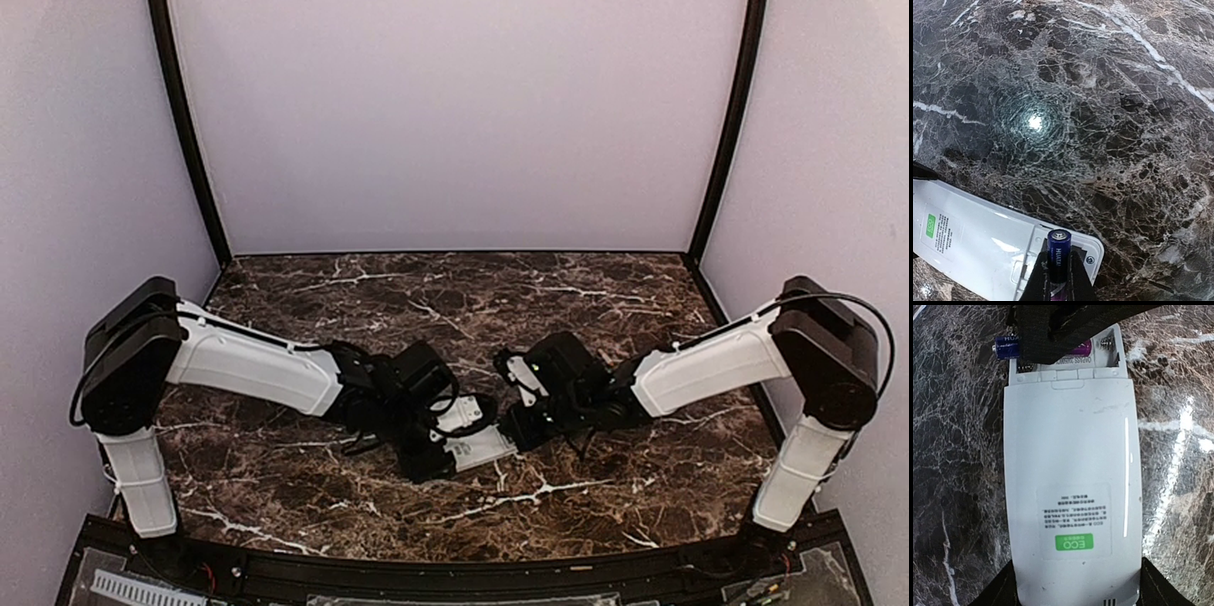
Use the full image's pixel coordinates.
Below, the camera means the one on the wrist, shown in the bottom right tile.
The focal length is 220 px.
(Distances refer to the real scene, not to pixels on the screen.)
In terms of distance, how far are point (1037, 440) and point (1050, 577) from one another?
56 mm

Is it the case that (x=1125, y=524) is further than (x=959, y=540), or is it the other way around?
(x=959, y=540)

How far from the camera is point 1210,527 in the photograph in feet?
0.296

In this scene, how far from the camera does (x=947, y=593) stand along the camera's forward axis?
0.336 feet

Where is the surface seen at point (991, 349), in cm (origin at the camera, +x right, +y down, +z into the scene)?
(-4.0, -5.8, 10.5)

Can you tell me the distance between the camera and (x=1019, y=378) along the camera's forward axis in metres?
0.087

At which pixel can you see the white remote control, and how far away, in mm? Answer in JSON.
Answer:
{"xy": [1069, 487], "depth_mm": 80}

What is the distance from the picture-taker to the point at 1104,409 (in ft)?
0.267

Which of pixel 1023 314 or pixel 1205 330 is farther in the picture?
pixel 1205 330

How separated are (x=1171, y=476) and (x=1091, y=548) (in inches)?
2.01

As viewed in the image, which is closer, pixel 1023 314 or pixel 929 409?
pixel 1023 314

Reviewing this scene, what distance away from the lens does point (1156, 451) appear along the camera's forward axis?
95 mm

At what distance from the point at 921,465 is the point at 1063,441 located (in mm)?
87

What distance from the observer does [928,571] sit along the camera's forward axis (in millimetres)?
104

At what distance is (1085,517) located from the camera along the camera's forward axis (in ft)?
0.259

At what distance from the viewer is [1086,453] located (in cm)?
8.1

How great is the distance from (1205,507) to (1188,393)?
59 millimetres

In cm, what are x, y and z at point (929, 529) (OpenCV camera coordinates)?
(-7.9, 4.3, 10.4)
